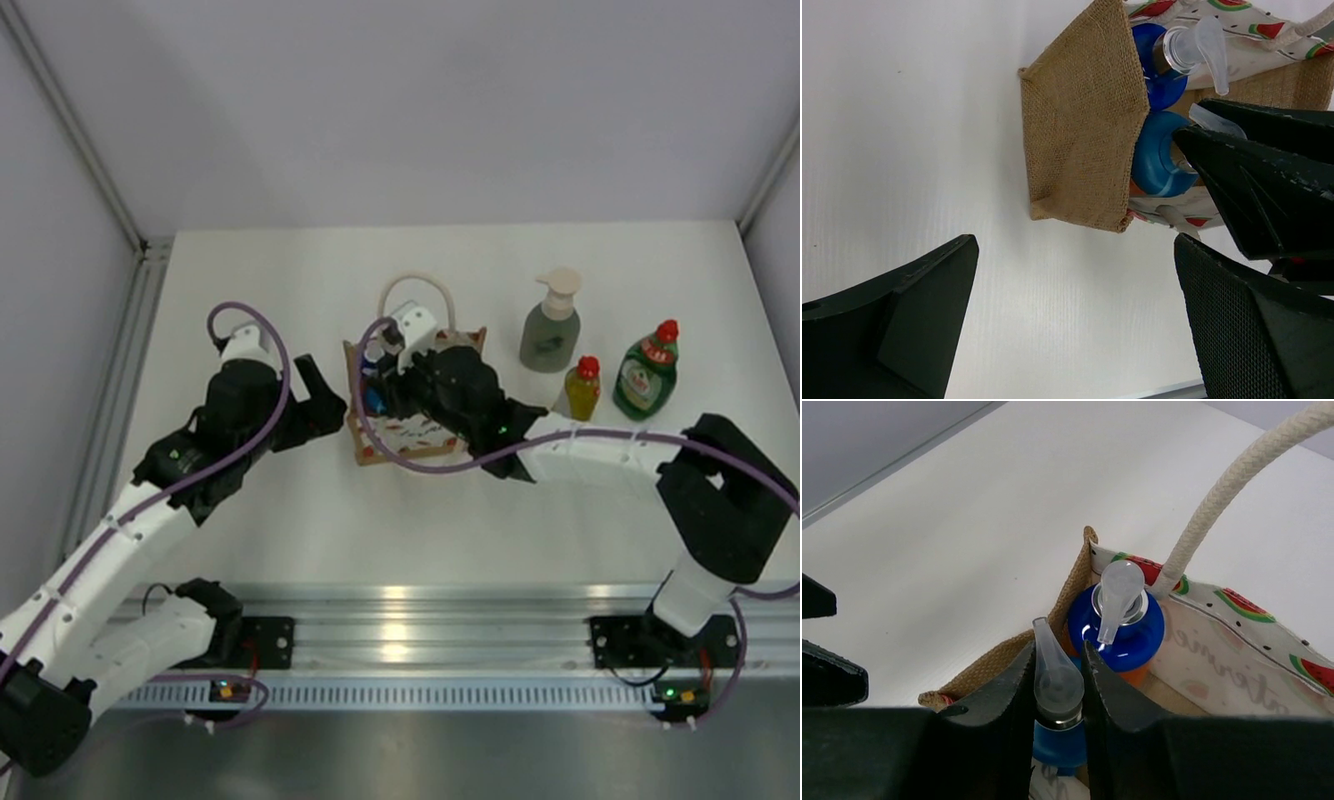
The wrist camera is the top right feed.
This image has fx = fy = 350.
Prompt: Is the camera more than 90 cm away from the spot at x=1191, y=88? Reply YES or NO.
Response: NO.

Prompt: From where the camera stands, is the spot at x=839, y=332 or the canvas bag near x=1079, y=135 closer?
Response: The spot at x=839, y=332.

